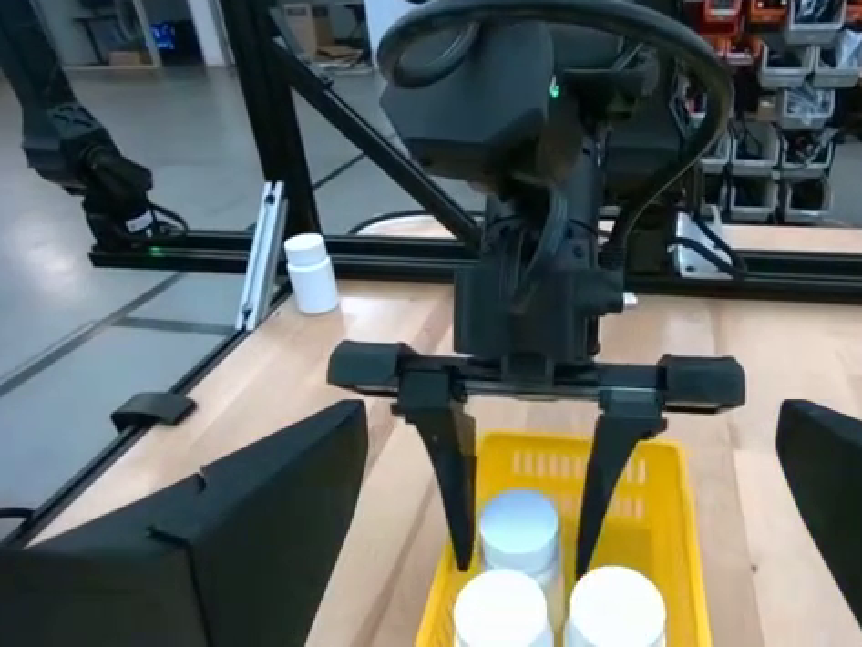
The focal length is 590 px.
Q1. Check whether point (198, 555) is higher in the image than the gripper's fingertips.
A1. no

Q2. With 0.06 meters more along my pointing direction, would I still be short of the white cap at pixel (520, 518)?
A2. yes

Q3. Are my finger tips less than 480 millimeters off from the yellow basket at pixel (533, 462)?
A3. yes

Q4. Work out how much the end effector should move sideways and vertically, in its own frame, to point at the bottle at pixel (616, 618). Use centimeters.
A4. 2.8 right, 12.5 down

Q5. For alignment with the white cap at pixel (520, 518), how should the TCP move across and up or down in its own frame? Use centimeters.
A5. 0.7 left, 11.8 down

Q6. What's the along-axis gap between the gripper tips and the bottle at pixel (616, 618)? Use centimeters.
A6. 7.0

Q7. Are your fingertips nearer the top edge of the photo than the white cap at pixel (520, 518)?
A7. yes

